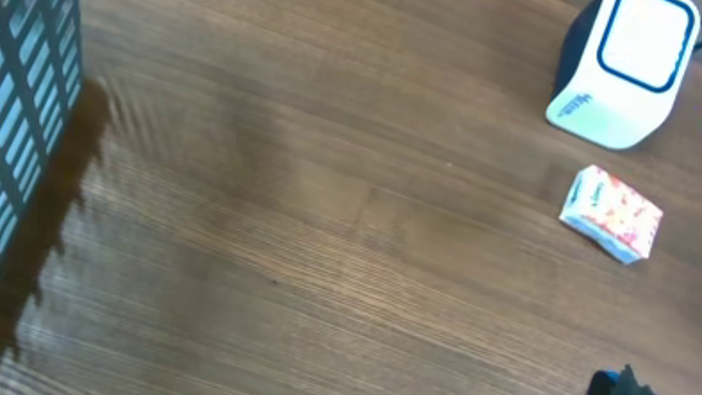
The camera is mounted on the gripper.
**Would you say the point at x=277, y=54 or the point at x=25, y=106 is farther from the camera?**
The point at x=277, y=54.

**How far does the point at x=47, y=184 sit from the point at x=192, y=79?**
Around 142 mm.

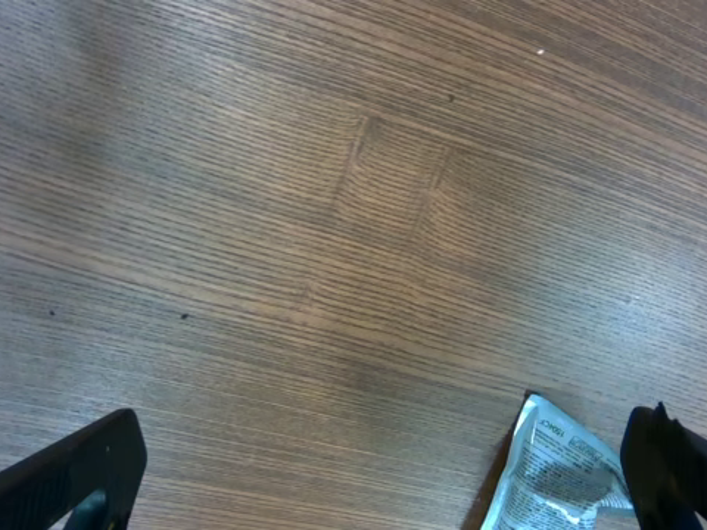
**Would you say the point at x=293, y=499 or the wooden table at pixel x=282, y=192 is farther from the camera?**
The point at x=293, y=499.

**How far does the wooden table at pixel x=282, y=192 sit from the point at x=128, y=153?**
Around 59 mm.

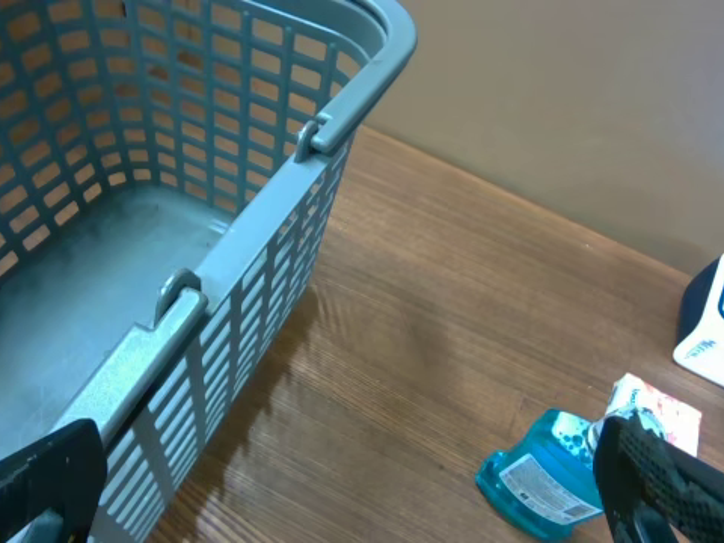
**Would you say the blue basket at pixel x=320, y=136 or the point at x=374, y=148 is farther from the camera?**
The point at x=374, y=148.

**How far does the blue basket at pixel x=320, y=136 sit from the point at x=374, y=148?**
Around 469 mm.

